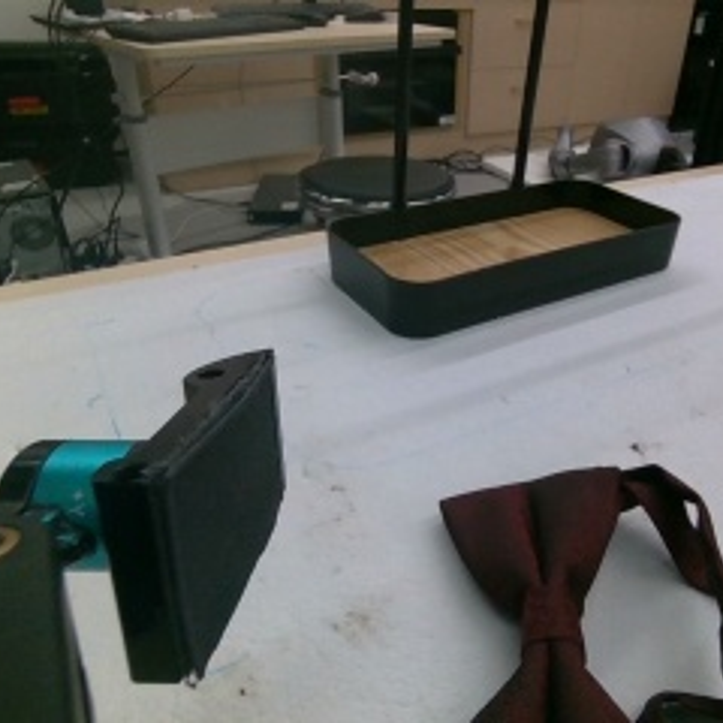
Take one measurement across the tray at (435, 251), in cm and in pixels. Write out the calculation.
True span ≈ 19.7 cm
Edges: (340, 285), (675, 227)
Apparent span = √((675 − 340)² + (285 − 227)²) = 340 px
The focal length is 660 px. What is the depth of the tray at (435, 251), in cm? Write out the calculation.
Depth = focal length × true span / apparent span = 660 × 19.7 / 340 = 38.2 cm
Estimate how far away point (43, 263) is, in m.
1.440
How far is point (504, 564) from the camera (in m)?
0.183
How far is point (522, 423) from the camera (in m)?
0.266
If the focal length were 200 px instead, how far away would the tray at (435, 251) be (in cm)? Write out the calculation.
Depth = focal length × true span / apparent span = 200 × 19.7 / 340 = 11.6 cm
